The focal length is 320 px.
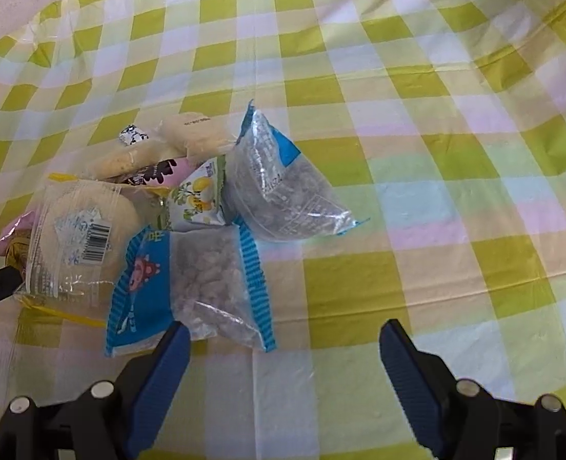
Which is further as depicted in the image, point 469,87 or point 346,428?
point 469,87

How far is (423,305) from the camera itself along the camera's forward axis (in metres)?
0.162

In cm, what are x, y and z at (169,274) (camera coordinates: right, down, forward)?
(-5.2, 2.0, 13.8)

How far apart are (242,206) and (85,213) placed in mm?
94

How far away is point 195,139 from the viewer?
23.1 centimetres

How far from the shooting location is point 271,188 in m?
0.156

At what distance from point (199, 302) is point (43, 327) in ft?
0.484

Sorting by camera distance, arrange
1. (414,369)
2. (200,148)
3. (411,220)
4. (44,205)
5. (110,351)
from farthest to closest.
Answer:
(200,148) > (411,220) > (44,205) > (110,351) > (414,369)

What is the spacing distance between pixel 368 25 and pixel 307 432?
17.05 inches

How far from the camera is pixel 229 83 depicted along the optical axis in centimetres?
32.6

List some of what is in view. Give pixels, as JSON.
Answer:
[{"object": "blue-edged clear nut bag", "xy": [205, 287]}]

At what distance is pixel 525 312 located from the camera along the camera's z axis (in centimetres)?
14.8

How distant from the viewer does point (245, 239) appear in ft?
0.577

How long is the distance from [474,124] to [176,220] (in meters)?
0.268

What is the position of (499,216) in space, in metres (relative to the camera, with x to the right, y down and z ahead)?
(0.157, -0.012, 0.191)

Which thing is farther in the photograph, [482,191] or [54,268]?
[482,191]

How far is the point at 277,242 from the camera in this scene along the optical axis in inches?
7.72

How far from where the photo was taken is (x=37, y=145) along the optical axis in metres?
0.323
